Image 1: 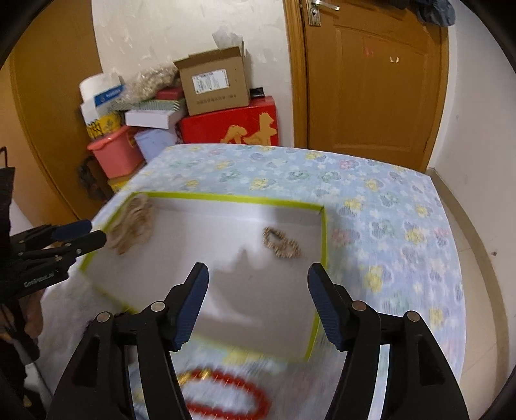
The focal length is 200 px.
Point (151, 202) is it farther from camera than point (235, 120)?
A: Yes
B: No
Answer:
B: No
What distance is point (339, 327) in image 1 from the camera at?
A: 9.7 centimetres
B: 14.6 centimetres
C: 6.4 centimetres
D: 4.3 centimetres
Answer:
C: 6.4 centimetres
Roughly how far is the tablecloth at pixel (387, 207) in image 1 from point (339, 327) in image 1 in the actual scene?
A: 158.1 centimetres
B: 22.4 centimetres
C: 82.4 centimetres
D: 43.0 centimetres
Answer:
B: 22.4 centimetres
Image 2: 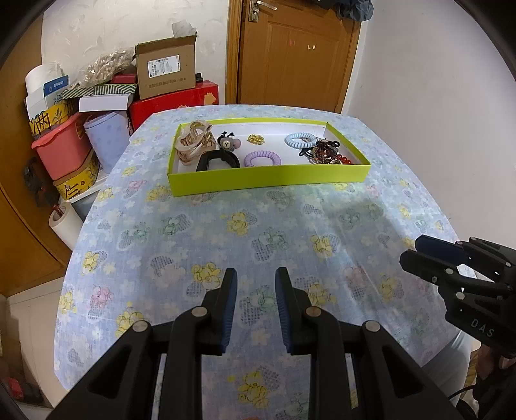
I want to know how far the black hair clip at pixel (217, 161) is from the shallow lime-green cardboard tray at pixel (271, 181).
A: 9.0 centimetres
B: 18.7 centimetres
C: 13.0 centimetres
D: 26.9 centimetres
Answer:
A: 9.0 centimetres
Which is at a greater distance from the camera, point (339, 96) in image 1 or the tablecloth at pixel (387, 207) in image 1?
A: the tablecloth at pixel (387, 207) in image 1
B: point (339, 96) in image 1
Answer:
B: point (339, 96) in image 1
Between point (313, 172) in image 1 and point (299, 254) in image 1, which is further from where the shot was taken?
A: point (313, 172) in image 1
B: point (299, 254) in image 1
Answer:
A: point (313, 172) in image 1
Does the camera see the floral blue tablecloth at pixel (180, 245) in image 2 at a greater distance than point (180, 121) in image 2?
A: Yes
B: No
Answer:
B: No
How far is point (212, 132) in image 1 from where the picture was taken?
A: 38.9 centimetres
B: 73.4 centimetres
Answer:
B: 73.4 centimetres
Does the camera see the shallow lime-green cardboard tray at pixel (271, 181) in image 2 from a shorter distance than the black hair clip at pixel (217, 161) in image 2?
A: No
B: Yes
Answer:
B: Yes
